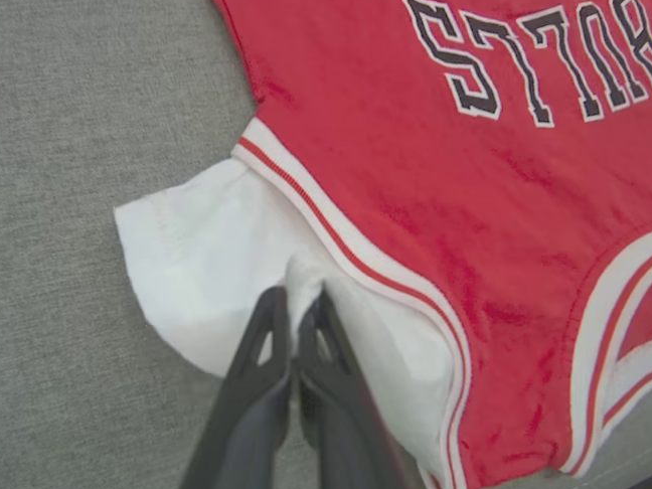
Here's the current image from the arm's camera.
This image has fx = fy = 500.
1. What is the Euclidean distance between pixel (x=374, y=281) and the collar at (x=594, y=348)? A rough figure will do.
around 10 centimeters
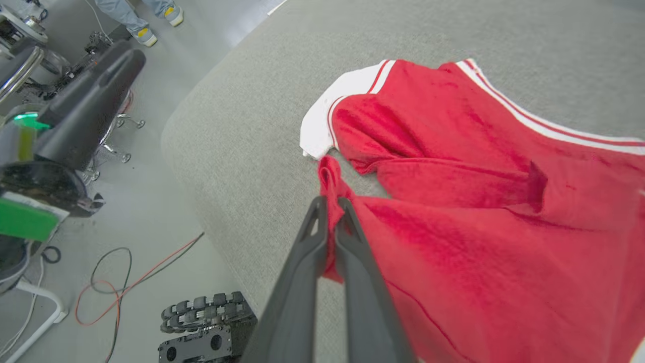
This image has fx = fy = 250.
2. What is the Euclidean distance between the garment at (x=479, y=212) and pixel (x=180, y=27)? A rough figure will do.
around 214 centimeters
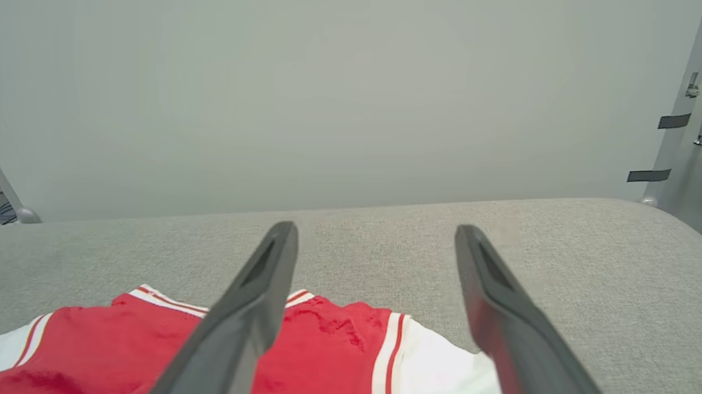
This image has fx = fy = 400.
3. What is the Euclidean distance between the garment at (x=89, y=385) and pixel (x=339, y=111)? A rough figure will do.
around 47 centimeters
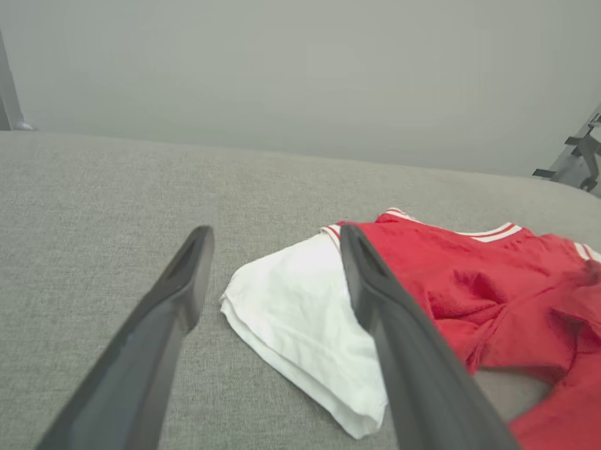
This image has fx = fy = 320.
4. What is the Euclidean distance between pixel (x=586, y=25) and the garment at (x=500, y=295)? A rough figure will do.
around 67 centimeters
